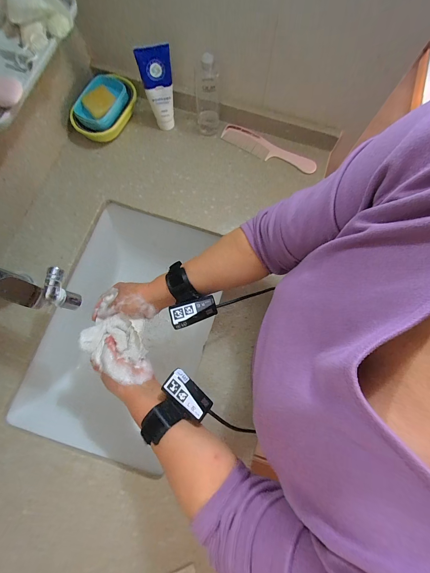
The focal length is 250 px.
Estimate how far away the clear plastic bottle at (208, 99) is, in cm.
49.1
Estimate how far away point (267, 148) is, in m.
0.541
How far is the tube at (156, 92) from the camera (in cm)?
48.7
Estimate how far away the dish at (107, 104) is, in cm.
53.9
